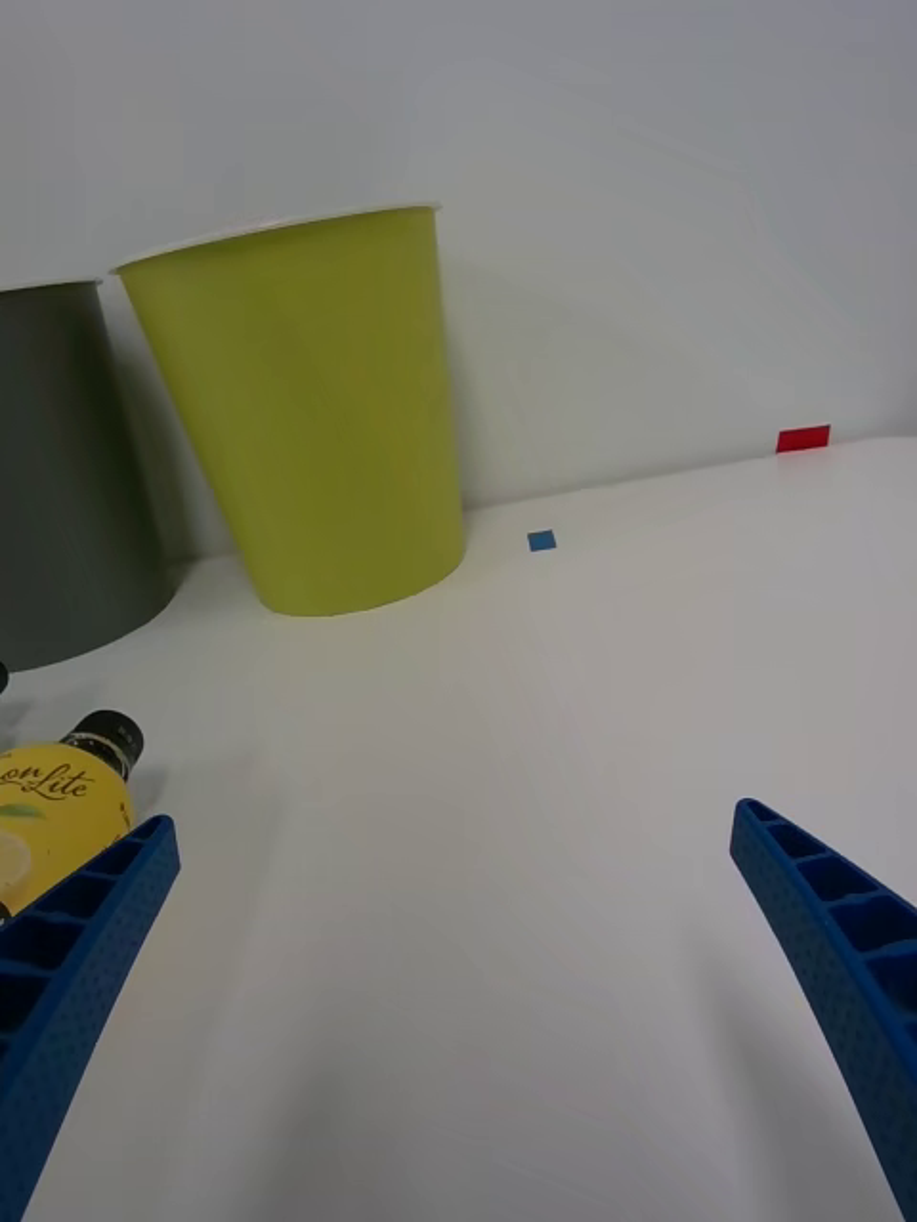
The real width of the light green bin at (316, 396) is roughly 16.6 centimetres.
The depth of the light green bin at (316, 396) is 43.2 centimetres.
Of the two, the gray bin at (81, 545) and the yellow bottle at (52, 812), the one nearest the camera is the yellow bottle.
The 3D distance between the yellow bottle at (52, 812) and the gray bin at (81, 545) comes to 29.6 centimetres.
